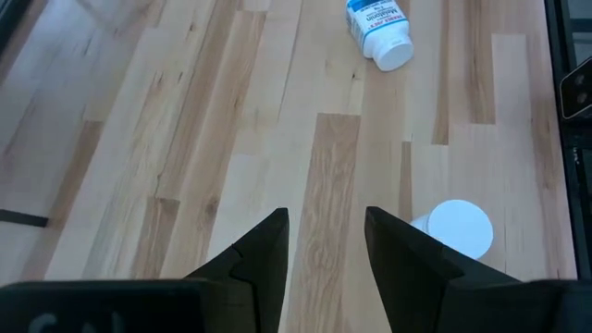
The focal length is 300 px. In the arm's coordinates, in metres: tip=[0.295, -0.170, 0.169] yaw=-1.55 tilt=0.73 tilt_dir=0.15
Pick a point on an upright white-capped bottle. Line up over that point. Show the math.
Upright white-capped bottle: pixel (459, 227)
Spot straight below the gripper: (334, 261)
Offset right in the picture ≈ 0.081 m
Offset up in the picture ≈ 0.012 m
Picture right, in the arm's axes = (cos(yaw), sin(yaw)) = (cos(-1.55), sin(-1.55)) = (0.021, -1.000)
Picture up, in the arm's axes = (-sin(yaw), cos(yaw)) = (1.000, 0.021)
Move = offset right · picture right + offset up · picture up = 0.081 · (0.021, -1.000) + 0.012 · (1.000, 0.021) = (0.014, -0.081) m
New position = tip + move = (0.295, -0.170) + (0.014, -0.081) = (0.309, -0.251) m
Distance to move = √(0.014² + (-0.081)²) = 0.082 m
Lined up before moving (within 0.02 m)? 0.082 ≥ 0.02, so no
